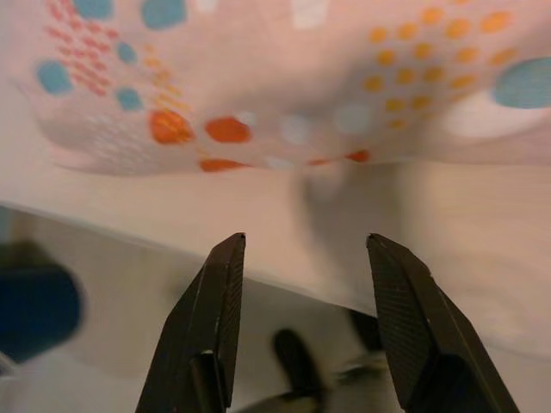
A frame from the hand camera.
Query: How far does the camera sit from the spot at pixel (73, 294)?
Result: 89.5 cm
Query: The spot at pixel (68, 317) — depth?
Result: 87.7 cm
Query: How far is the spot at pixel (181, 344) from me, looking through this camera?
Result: 6.9 cm
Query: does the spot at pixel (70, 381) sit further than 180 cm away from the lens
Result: no
